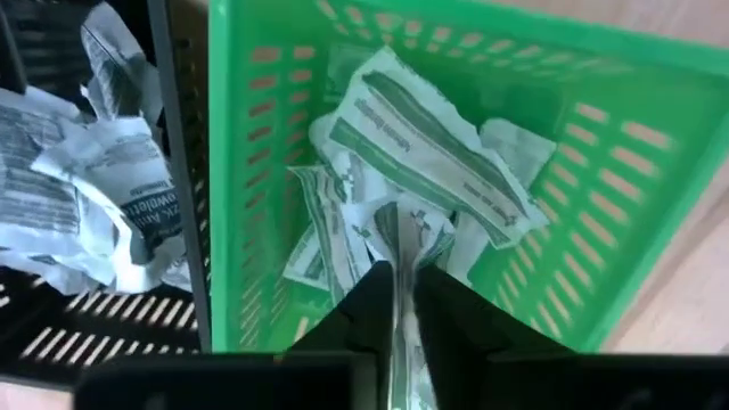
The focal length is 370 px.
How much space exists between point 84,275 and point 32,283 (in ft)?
0.063

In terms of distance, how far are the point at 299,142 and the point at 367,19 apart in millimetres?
52

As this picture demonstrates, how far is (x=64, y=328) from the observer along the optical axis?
0.160 meters

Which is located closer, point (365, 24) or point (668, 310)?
point (365, 24)

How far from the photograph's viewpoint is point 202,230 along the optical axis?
106 mm

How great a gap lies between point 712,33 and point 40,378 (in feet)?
0.868

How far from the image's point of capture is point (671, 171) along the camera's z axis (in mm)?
83

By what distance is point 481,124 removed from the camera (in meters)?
0.128

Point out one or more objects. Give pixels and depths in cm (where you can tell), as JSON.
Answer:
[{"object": "black basket", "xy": [103, 319], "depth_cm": 16.5}, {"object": "thin wrapped strip", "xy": [401, 246]}, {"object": "green basket", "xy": [616, 171], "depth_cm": 9.9}]

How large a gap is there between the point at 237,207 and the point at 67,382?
0.379 ft

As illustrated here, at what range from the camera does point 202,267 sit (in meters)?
0.108

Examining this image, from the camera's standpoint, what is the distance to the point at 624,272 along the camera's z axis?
92 mm

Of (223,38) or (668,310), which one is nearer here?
(223,38)

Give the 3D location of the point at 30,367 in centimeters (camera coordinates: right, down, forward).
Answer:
(-13.6, 6.4, 14.7)

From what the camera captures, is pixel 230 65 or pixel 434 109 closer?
pixel 230 65

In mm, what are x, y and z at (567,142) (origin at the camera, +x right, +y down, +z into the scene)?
(66, -22, 122)

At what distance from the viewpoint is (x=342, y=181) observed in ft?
0.409

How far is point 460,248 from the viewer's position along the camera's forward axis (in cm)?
13.9
